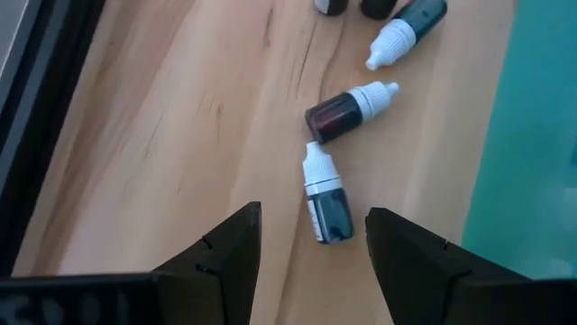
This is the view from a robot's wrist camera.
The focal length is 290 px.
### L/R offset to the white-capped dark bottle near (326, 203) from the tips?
Right by 6 mm

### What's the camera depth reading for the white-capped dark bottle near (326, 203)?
133 mm

